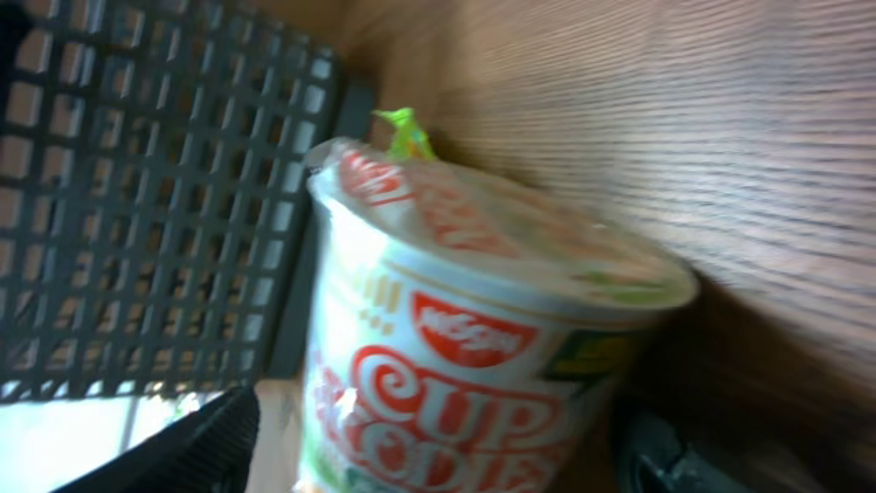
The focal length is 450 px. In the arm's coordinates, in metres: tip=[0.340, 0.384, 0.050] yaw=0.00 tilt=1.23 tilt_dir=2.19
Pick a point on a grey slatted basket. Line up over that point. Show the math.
Grey slatted basket: pixel (174, 102)
Where the gripper would land: (432, 408)
Error right in the image: about -0.231 m
Error up in the image: about 0.227 m
Image right, in the arm's axes = (cos(yaw), sin(yaw)) = (cos(0.00), sin(0.00)) = (1.000, 0.000)
Image up, in the arm's axes = (-sin(yaw), cos(yaw)) = (0.000, 1.000)
Move = error right * image right + error up * image up = -0.231 * (1.000, 0.000) + 0.227 * (0.000, 1.000) = (-0.231, 0.227) m
Goal = tip + move = (0.340, 0.384) + (-0.231, 0.227) = (0.109, 0.611) m
Length of the move = sqrt((-0.231)^2 + 0.227^2) = 0.324 m
Lined up already (within 0.02 m)? 0.324 >= 0.02, so no
